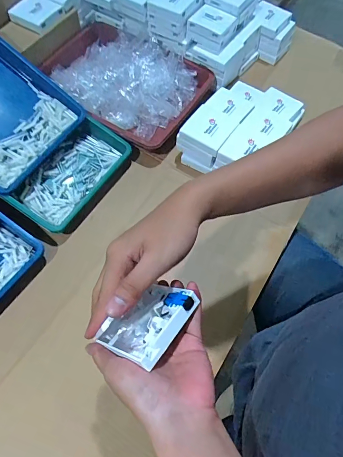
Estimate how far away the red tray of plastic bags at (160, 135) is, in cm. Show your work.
Opposite edges: (69, 39), (186, 120)
Physical size ≈ 32.3 cm
Size in the image = √((186 − 69)² + (120 − 39)²) = 142 px
Focal length ≈ 330 px
Distance = focal length × physical size ÷ size in the image = 330 × 32.3 ÷ 142 = 75.1 cm
